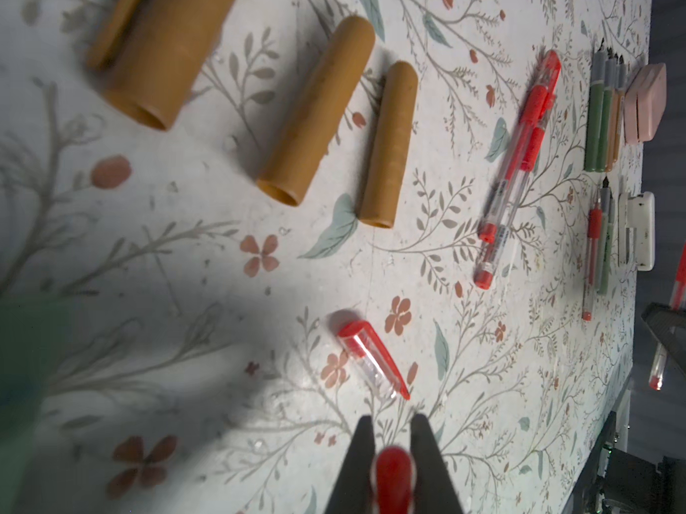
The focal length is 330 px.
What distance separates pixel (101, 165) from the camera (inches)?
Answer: It's 3.1 inches away.
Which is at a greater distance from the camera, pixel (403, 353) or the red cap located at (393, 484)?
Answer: Probably pixel (403, 353).
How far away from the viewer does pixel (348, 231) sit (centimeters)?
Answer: 12.1 centimeters, roughly.
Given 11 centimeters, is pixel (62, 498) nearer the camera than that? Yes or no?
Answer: Yes.
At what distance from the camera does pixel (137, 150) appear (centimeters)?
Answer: Depth: 8.2 centimeters.
